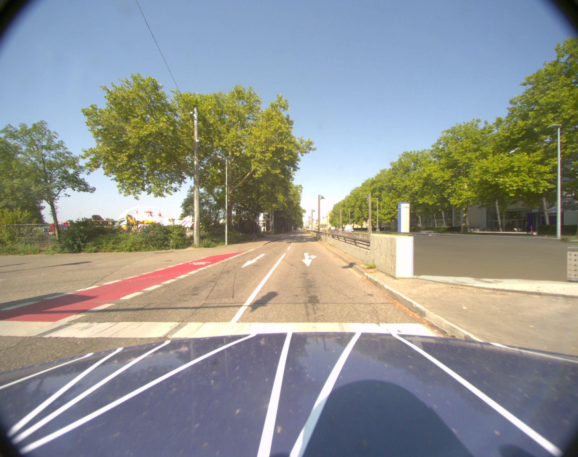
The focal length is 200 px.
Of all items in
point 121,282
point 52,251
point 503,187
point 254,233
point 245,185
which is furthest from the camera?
point 254,233

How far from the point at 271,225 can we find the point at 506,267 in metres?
47.4

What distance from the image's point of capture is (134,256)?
13.2 m

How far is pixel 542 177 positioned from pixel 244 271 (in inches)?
1077

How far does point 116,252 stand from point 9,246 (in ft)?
23.5

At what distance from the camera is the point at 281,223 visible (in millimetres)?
75904

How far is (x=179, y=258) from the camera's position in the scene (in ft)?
41.8

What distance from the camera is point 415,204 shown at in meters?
39.6

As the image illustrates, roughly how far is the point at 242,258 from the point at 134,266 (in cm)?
552

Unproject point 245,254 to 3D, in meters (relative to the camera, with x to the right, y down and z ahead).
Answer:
(-3.15, 1.69, 14.40)

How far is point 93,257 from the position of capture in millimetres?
12916

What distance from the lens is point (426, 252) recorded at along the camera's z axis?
487 cm

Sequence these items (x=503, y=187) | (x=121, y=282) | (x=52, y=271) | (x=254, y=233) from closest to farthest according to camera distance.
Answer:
(x=121, y=282) < (x=52, y=271) < (x=503, y=187) < (x=254, y=233)

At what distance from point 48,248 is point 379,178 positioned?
60.1 meters

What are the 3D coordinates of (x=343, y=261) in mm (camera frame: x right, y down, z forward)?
(2391, 1398, 9152)

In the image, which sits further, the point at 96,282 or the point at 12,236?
the point at 12,236

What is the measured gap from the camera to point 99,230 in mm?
15084

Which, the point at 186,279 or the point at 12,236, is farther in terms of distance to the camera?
the point at 12,236

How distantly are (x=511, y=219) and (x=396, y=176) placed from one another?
91.1 ft

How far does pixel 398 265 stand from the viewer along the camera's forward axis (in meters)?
4.86

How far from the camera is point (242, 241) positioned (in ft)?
79.1

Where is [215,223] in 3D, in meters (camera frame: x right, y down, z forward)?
(-7.60, -0.78, 20.73)

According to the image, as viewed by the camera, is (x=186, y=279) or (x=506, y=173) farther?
(x=506, y=173)
